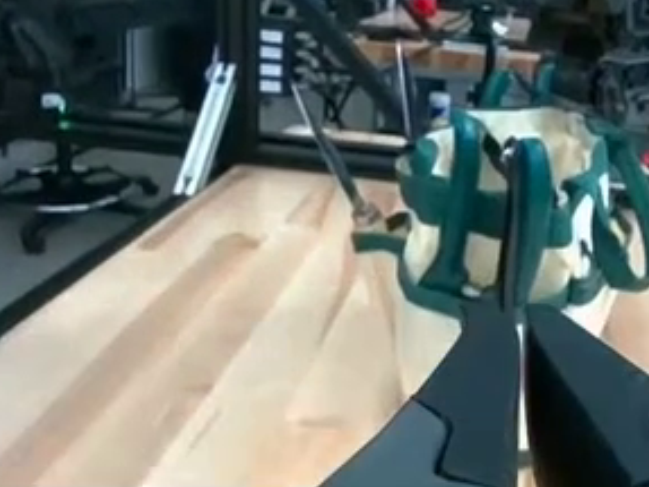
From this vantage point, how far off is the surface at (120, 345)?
48 cm
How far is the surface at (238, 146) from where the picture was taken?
82 cm
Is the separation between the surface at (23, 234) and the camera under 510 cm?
yes
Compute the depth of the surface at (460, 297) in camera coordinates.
32 cm
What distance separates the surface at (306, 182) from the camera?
78 cm
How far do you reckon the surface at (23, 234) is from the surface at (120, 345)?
242 cm
